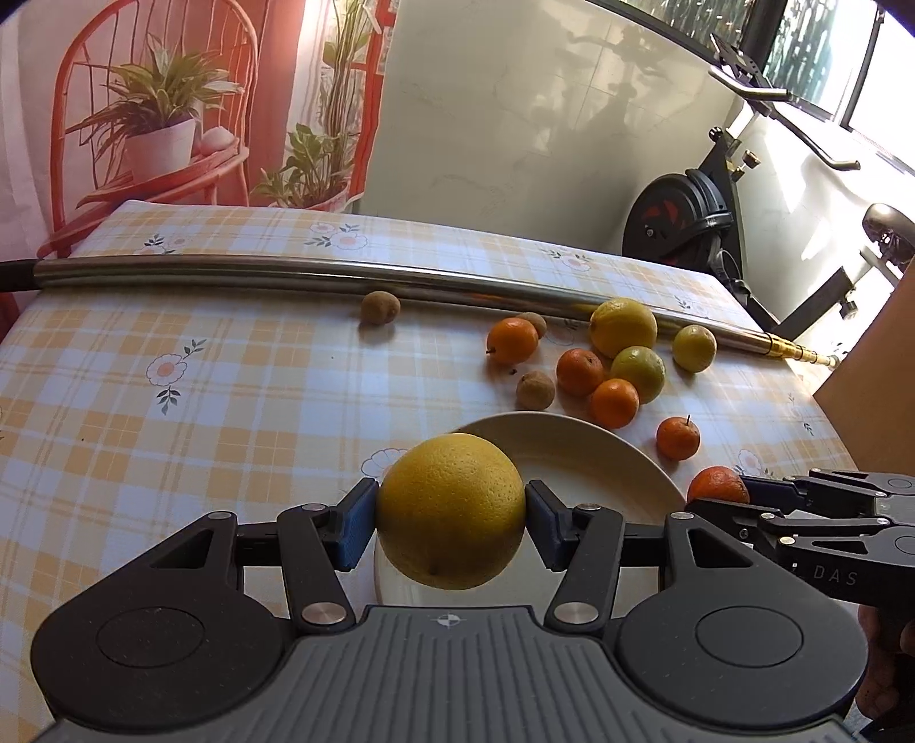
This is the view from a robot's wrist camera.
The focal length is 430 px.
The real-world width of the large yellow citrus @ column 452, row 509 is close to 1.8 inches.
The distance separating the large yellow citrus @ column 452, row 509 and the empty cream plate @ column 589, row 458 is roughly 6.8 inches.
Checking the large yellow citrus @ column 452, row 509 against the exercise bike @ column 698, row 223, the farther from the camera turns out to be the exercise bike.
